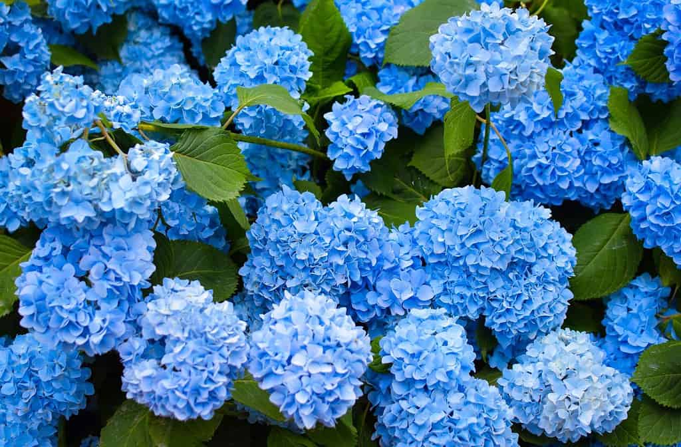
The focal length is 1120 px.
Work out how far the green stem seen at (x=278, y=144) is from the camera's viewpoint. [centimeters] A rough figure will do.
147 cm

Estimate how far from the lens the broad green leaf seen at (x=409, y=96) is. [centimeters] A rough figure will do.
148 cm

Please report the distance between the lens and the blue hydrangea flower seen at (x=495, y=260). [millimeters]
1360 mm

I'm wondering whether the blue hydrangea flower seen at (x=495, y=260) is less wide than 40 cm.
Yes

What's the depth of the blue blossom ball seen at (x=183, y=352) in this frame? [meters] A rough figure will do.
1.19 m

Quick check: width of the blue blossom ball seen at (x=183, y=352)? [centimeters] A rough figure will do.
15 cm

